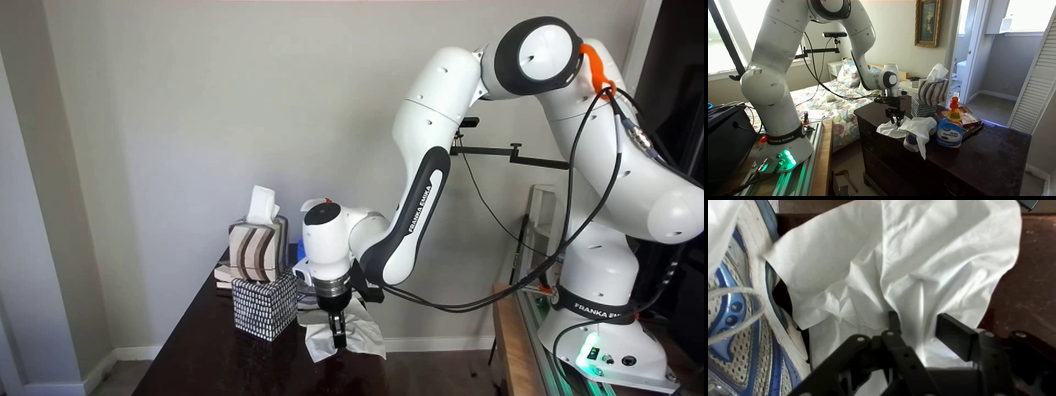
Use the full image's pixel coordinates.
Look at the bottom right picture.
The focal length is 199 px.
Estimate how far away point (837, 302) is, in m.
0.162
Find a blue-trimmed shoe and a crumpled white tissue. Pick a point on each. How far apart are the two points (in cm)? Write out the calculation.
Blue-trimmed shoe: pixel (759, 346), depth ≈ 15.7 cm
Crumpled white tissue: pixel (941, 254), depth ≈ 13.6 cm
Gap in the image plane ≈ 15.3 cm
Depth gap = 15.7 − 13.6 = 2.1 cm
Total distance = √(gap in the image plane² + depth gap²) = √(15.3² + 2.1²) = 15.4 cm
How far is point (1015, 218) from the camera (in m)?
0.131
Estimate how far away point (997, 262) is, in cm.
13.8
